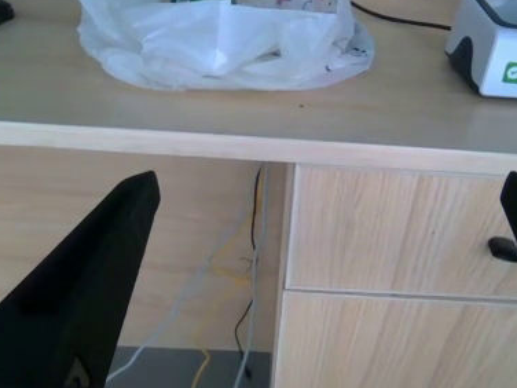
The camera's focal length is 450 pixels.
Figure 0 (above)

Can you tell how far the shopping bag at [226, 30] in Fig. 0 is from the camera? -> Roughly 26.7 cm.
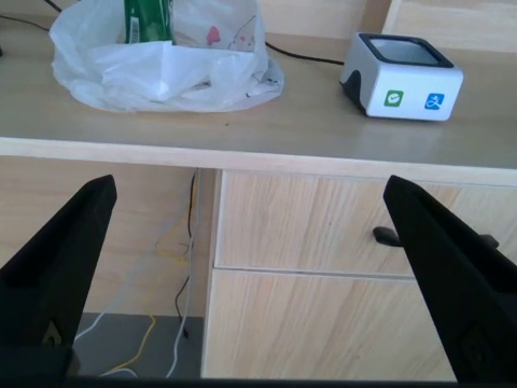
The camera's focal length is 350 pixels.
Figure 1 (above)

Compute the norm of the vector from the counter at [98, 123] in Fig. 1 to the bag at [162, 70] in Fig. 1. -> Roughly 9.4 cm in a straight line.
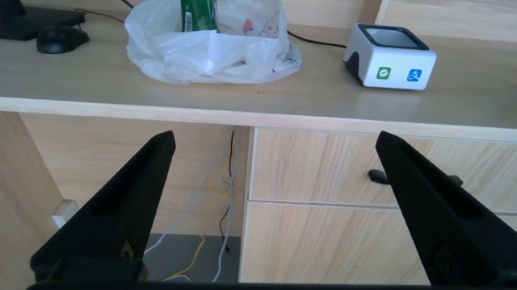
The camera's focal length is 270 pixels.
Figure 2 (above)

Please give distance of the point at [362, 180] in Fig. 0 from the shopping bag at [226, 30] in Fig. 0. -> It comes to 13.4 cm.
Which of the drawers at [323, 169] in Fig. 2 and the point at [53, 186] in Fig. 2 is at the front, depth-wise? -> The drawers at [323, 169] in Fig. 2, it seems.
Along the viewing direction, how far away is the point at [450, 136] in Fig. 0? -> Looks like 30.5 cm.
